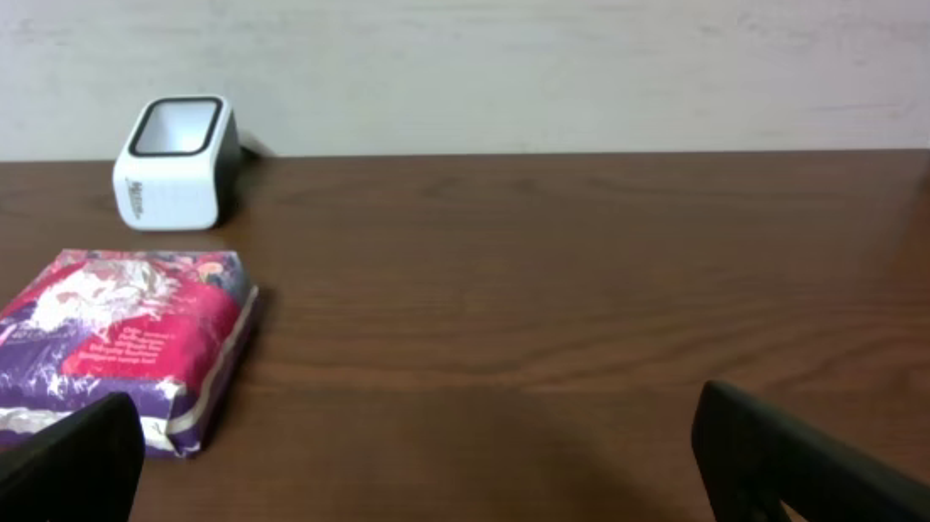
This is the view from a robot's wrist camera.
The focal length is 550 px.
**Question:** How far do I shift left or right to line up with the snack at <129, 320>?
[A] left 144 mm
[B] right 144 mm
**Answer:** [A] left 144 mm

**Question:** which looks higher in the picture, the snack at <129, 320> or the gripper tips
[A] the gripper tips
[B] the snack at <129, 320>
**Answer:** [B] the snack at <129, 320>

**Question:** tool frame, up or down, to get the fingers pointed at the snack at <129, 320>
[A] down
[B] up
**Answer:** [A] down

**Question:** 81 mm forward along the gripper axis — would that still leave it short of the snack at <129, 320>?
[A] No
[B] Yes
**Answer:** [B] Yes

